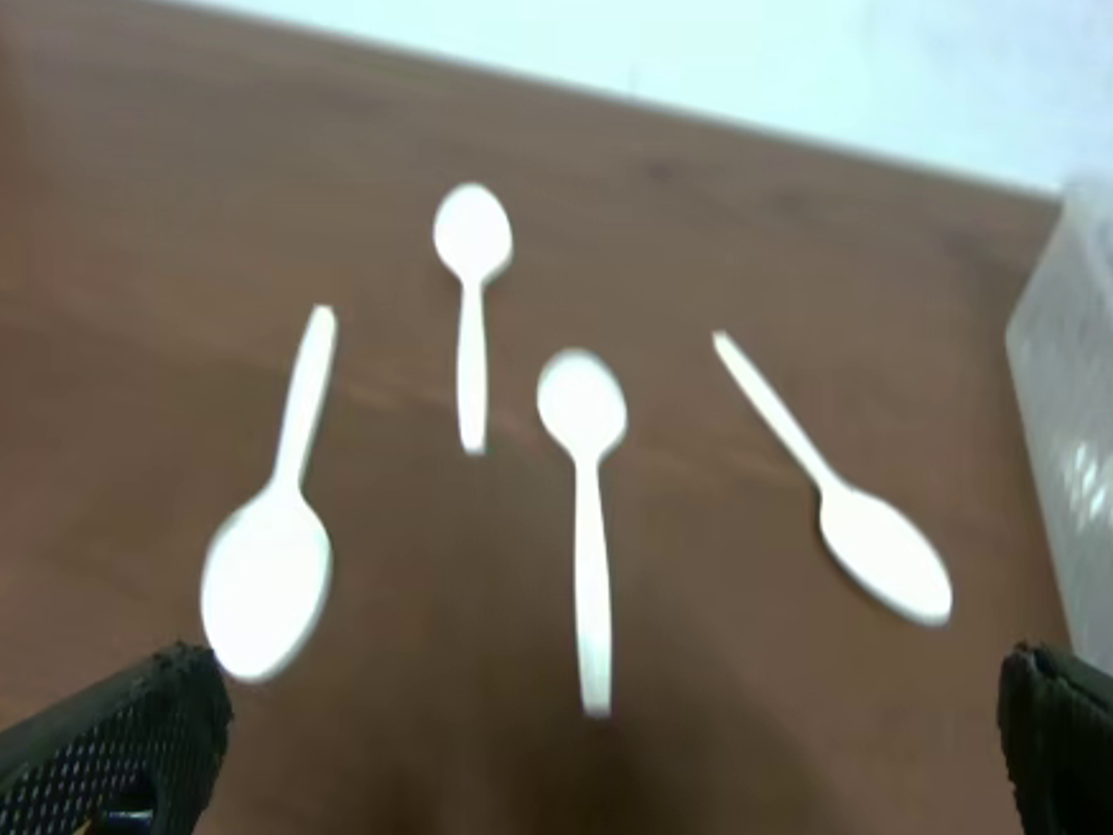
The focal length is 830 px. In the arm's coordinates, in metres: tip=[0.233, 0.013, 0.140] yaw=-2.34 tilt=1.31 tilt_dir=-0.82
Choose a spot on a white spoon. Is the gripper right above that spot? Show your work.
White spoon: at (579, 393)
Where the gripper would land: below the image
Error right in the image ≈ 0.016 m
Error up in the image ≈ 0.218 m
Image right, in the arm's axes = (cos(yaw), sin(yaw)) = (cos(-2.34), sin(-2.34)) = (-0.696, -0.718)
Image up, in the arm's axes = (-sin(yaw), cos(yaw)) = (0.718, -0.696)
Move = error right × image right + error up × image up = 0.016 × (-0.696, -0.718) + 0.218 × (0.718, -0.696) = (0.145, -0.163) m
Goal = tip + move = (0.233, 0.013) + (0.145, -0.163) = (0.378, -0.150) m
Distance to move = √(0.145² + (-0.163)²) = 0.218 m
Lined up (within 0.02 m)? 0.218 ≥ 0.02, so no
